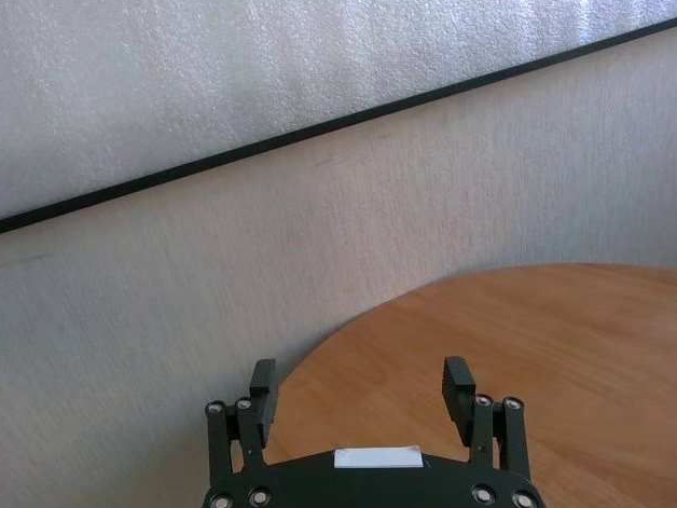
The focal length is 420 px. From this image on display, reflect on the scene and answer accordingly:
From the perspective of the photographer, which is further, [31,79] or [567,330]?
[567,330]

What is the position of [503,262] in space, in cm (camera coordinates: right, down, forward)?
(24.5, 1.3, 62.8)

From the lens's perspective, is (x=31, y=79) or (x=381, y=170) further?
(x=381, y=170)

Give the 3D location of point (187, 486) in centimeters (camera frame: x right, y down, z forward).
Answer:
(-19.7, 30.3, 54.2)

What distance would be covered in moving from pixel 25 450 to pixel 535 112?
726mm

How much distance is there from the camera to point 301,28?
15.63 inches

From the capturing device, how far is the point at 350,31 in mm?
415

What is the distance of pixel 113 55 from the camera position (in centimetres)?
34.7

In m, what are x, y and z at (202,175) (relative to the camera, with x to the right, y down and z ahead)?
(-0.137, -0.079, 0.424)

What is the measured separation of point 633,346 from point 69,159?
1.776ft

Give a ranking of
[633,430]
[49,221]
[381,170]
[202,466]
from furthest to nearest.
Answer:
1. [202,466]
2. [381,170]
3. [49,221]
4. [633,430]

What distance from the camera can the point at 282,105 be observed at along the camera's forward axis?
41.3 centimetres

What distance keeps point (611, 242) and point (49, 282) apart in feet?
2.64

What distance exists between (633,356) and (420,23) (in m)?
0.39

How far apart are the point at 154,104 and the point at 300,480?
1.185ft

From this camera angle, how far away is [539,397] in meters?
0.38

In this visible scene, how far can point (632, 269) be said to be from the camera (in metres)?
0.51

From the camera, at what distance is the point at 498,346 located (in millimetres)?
445

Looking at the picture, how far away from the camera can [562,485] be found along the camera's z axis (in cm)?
30.3

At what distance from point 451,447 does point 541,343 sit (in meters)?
0.16

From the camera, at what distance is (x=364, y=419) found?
1.305 feet

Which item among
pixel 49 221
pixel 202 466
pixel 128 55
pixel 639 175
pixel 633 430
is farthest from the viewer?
pixel 639 175

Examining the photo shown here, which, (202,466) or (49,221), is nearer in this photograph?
(49,221)
